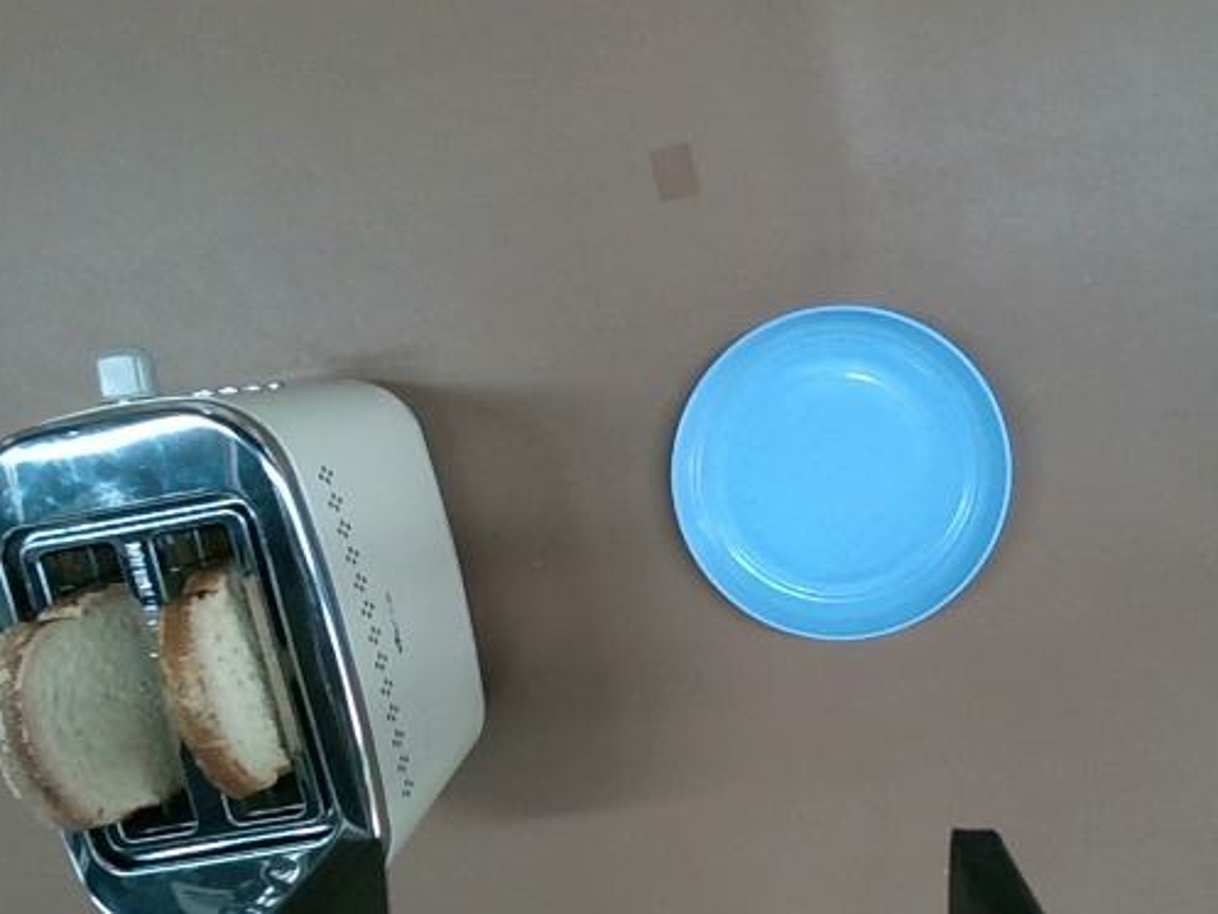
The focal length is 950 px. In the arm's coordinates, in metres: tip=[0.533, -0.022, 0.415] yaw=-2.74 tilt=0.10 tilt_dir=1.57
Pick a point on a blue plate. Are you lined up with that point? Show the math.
Blue plate: at (839, 447)
Spot straight below the gripper: (745, 473)
Offset right in the image ≈ 0.056 m
Offset up in the image ≈ 0.014 m
Image right, in the arm's axes = (cos(yaw), sin(yaw)) = (cos(-2.74), sin(-2.74)) = (-0.920, -0.391)
Image up, in the arm's axes = (-sin(yaw), cos(yaw)) = (0.391, -0.920)
Move = offset right · image right + offset up · image up = 0.056 · (-0.920, -0.391) + 0.014 · (0.391, -0.920) = (-0.046, -0.035) m
New position = tip + move = (0.533, -0.022) + (-0.046, -0.035) = (0.487, -0.057) m
Distance to move = √((-0.046)² + (-0.035)²) = 0.058 m
Lined up (within 0.02 m)? 0.058 ≥ 0.02, so no
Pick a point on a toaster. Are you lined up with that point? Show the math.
Toaster: at (305, 483)
Spot straight below the gripper: (745, 473)
Offset right in the image ≈ -0.191 m
Offset up in the image ≈ 0.024 m
Image right, in the arm's axes = (cos(yaw), sin(yaw)) = (cos(-2.74), sin(-2.74)) = (-0.920, -0.391)
Image up, in the arm's axes = (-sin(yaw), cos(yaw)) = (0.391, -0.920)
Move = offset right · image right + offset up · image up = -0.191 · (-0.920, -0.391) + 0.024 · (0.391, -0.920) = (0.185, 0.053) m
New position = tip + move = (0.533, -0.022) + (0.185, 0.053) = (0.718, 0.031) m
Distance to move = √(0.185² + 0.053²) = 0.192 m
Lined up (within 0.02 m)? 0.192 ≥ 0.02, so no
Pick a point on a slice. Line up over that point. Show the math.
Slice: at (82, 731)
Spot straight below the gripper: (745, 473)
Offset right in the image ≈ -0.282 m
Offset up in the image ≈ -0.077 m
Image right, in the arm's axes = (cos(yaw), sin(yaw)) = (cos(-2.74), sin(-2.74)) = (-0.920, -0.391)
Image up, in the arm's axes = (-sin(yaw), cos(yaw)) = (0.391, -0.920)
Move = offset right · image right + offset up · image up = -0.282 · (-0.920, -0.391) + (-0.077) · (0.391, -0.920) = (0.229, 0.181) m
New position = tip + move = (0.533, -0.022) + (0.229, 0.181) = (0.762, 0.159) m
Distance to move = √(0.229² + 0.181²) = 0.292 m
Lined up before moving (within 0.02 m)? 0.292 ≥ 0.02, so no
